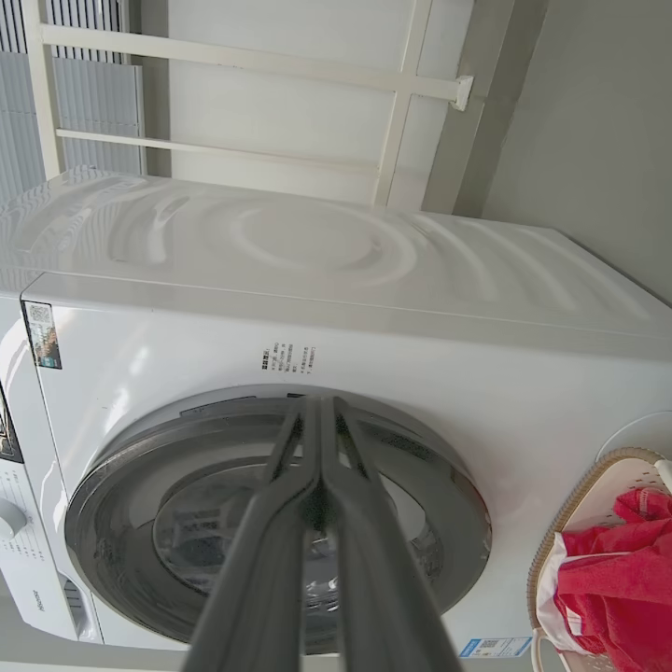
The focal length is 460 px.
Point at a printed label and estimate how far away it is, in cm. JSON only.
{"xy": [38, 311], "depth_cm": 38.8}
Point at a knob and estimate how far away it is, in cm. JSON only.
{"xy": [1, 521], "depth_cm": 55.2}
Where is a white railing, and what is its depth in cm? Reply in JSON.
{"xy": [399, 80], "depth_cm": 111.0}
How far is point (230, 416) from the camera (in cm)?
41.6
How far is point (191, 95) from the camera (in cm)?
116.3
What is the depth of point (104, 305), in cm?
38.9
